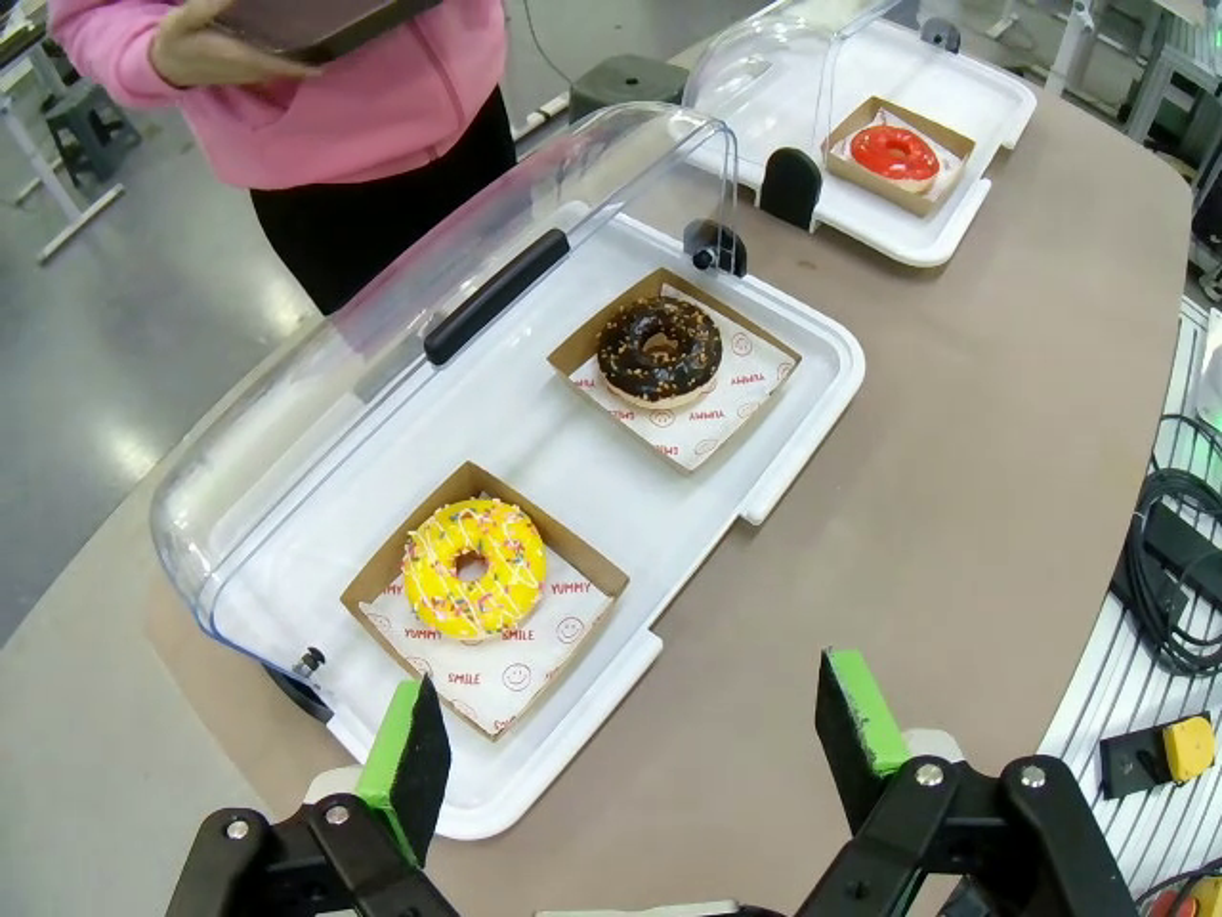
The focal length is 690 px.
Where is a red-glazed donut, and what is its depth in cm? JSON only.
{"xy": [892, 153], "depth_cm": 59.8}
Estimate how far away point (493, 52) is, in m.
0.665
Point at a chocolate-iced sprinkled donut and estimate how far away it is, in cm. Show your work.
Pixel: (659, 348)
Edges: (598, 352), (720, 352)
Apparent span = 720 - 598 = 122 px
Real span ≈ 9.0 cm
Distance = focal length * real span / apparent span = 690 * 9.0 / 122 = 50.9 cm
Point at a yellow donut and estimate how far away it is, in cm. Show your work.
Pixel: (489, 530)
Edges: (405, 569), (545, 569)
Apparent span = 545 - 405 = 140 px
Real span ≈ 9.0 cm
Distance = focal length * real span / apparent span = 690 * 9.0 / 140 = 44.4 cm
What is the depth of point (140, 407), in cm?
170.5
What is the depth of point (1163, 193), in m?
0.637
